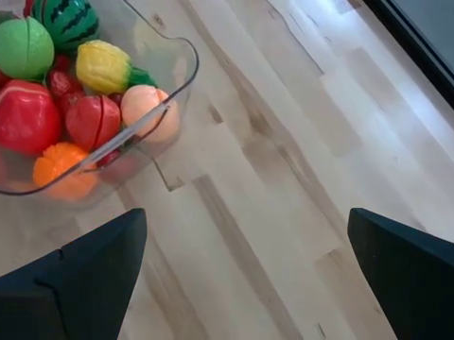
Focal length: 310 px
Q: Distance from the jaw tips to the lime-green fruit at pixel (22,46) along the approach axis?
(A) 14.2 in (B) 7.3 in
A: B
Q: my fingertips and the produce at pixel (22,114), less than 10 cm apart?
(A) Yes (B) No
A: B
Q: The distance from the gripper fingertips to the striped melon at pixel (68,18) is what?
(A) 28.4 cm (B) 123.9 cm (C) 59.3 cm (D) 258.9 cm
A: A
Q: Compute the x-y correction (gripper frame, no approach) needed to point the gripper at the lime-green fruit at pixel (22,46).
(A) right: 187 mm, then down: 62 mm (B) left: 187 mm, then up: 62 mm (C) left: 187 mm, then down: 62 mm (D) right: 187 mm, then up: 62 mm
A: B
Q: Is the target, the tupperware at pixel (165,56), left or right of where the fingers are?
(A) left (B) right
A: A
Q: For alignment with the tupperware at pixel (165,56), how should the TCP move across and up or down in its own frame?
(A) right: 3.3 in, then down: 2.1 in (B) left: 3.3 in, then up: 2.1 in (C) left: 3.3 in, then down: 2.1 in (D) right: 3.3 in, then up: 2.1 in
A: B
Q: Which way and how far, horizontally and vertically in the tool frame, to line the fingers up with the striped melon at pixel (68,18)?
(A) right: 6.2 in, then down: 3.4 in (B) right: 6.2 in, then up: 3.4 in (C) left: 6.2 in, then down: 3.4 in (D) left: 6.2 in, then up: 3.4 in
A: D
